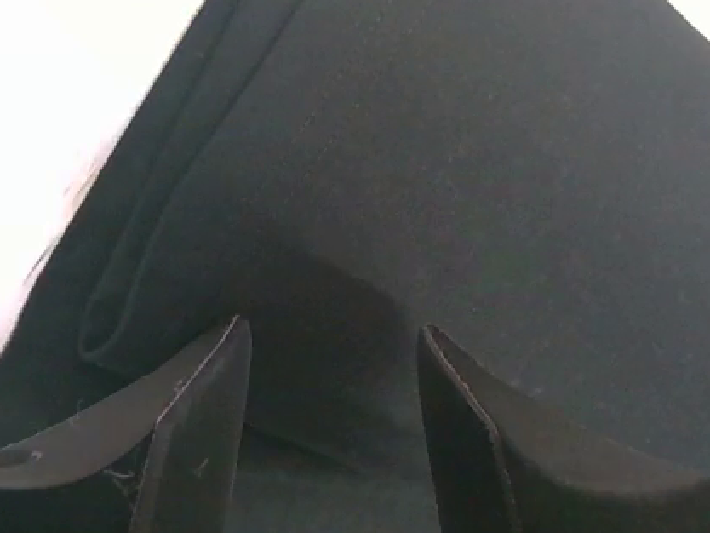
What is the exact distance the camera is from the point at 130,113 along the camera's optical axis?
13.6 cm

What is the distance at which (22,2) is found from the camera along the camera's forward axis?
0.124m

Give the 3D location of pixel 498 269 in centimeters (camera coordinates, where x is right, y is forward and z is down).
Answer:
(3.6, 16.9, 0.1)

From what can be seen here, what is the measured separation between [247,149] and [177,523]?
0.268 feet

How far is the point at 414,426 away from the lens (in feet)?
0.555

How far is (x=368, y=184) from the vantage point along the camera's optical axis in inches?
6.08

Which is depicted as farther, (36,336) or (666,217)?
(666,217)

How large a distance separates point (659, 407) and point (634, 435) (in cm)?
1.1

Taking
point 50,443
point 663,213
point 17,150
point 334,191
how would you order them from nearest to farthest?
point 50,443 → point 17,150 → point 334,191 → point 663,213

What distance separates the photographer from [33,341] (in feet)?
0.470

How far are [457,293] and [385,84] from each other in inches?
2.11

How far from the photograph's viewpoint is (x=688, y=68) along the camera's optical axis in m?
0.168

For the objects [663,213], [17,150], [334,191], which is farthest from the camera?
[663,213]

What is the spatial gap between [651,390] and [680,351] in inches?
0.55

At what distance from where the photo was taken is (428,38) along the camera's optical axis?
152 mm

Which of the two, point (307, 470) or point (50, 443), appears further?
point (307, 470)

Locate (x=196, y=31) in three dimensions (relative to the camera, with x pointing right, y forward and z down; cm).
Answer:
(-3.3, 13.7, -4.9)

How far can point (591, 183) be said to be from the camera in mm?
171

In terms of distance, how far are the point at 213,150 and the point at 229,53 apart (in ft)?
0.068

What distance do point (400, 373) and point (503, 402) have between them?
0.223 feet

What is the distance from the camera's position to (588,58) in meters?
0.161

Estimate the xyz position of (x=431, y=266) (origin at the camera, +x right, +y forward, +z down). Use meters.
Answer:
(0.018, 0.163, 0.000)

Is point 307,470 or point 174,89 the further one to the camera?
point 307,470
